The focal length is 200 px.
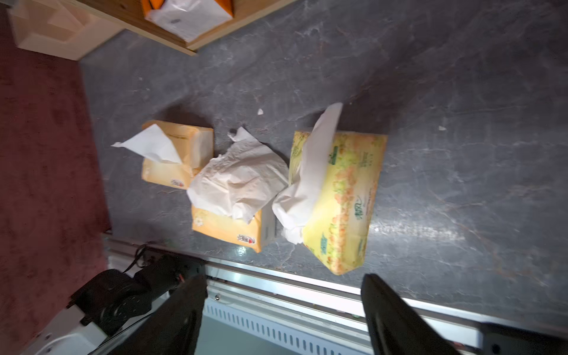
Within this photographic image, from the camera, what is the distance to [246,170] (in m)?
0.270

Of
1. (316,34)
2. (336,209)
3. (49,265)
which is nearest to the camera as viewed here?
(336,209)

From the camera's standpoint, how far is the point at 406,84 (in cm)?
21.3

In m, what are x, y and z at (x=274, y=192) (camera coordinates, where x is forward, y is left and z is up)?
(0.256, 0.007, -0.021)

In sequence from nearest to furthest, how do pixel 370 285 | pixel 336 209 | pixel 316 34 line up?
pixel 370 285 → pixel 336 209 → pixel 316 34

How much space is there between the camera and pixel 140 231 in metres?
0.491

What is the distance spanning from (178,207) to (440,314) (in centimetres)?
44.7

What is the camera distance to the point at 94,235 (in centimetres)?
58.3

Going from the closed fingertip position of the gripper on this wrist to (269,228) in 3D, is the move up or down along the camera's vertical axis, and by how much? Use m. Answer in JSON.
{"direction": "down", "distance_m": 0.023}

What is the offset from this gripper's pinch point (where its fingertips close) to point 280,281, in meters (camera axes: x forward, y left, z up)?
(0.230, 0.001, -0.112)

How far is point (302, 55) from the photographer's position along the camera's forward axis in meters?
0.256

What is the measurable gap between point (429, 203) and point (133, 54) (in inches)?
22.12

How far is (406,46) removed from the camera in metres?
0.208

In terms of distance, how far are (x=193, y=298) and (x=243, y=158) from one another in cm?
21.3

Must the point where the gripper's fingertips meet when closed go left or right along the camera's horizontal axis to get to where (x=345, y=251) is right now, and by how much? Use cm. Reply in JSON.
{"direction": "right", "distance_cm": 5.3}

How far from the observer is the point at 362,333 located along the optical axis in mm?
274

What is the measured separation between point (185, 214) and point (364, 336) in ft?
1.188

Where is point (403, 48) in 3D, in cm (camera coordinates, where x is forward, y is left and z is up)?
(20.9, -12.9, 12.4)

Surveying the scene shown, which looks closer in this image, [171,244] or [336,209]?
[336,209]

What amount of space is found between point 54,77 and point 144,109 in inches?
13.15

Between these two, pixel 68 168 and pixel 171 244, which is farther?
pixel 68 168

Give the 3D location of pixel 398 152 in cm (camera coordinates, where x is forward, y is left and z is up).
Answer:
(22.6, -13.4, 2.3)

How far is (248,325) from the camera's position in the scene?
36.6cm

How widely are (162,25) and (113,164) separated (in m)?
0.394

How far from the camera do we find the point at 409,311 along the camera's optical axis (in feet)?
0.240

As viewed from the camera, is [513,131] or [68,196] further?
[68,196]

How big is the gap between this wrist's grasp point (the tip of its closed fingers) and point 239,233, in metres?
0.187
